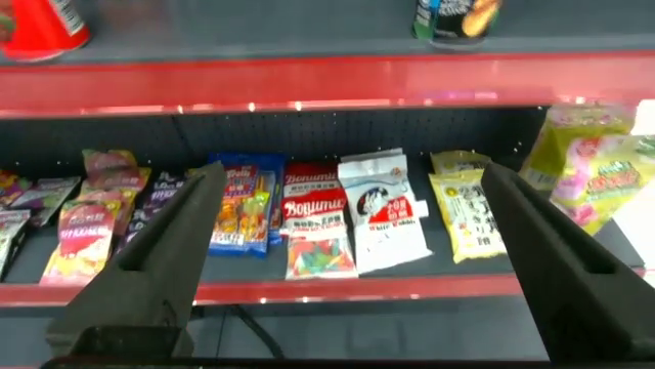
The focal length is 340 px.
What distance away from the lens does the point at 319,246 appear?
0.601 m

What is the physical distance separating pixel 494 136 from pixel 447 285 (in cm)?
34.5

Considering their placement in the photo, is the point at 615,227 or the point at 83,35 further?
the point at 615,227

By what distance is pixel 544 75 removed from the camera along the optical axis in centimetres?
27.5

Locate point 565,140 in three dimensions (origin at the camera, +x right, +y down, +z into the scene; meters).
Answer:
(0.426, -0.080, 0.606)

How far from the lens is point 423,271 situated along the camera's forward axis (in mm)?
590

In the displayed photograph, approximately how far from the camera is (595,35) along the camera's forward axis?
26.7 cm

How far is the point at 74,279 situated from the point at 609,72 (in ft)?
2.583

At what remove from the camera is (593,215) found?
1.953ft

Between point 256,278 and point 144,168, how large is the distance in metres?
0.380

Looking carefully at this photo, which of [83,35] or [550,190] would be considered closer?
[83,35]

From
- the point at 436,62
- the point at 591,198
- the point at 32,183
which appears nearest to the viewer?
the point at 436,62

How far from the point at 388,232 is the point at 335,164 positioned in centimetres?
20.7

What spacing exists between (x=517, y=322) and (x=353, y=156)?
64.5 cm

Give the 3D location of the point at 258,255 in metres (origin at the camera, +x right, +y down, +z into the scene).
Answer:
(-0.123, 0.125, 0.604)

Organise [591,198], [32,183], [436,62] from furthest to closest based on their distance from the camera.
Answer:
[32,183] → [591,198] → [436,62]

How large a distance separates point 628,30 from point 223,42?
0.329 meters

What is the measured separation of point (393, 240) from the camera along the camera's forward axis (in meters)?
0.604

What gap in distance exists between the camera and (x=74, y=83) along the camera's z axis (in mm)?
273

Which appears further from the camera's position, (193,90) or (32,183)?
(32,183)

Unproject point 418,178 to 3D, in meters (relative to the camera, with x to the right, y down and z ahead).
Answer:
(0.191, -0.014, 0.717)

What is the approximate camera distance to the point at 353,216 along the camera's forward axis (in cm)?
63.0

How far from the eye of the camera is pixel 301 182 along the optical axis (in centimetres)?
69.9
